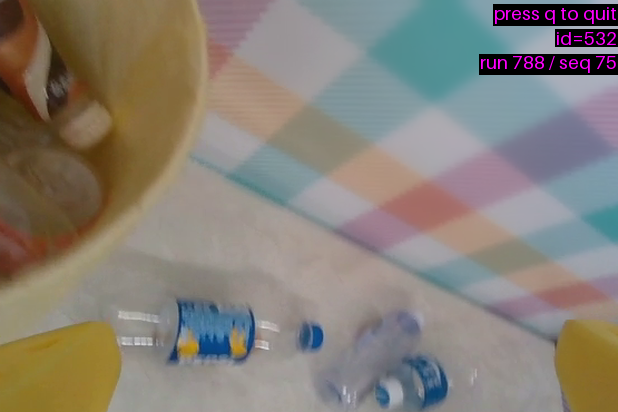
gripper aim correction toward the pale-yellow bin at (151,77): left 10.1 cm, then up 1.7 cm
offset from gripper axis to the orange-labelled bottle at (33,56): left 17.2 cm, then up 2.6 cm
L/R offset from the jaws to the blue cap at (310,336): left 2.6 cm
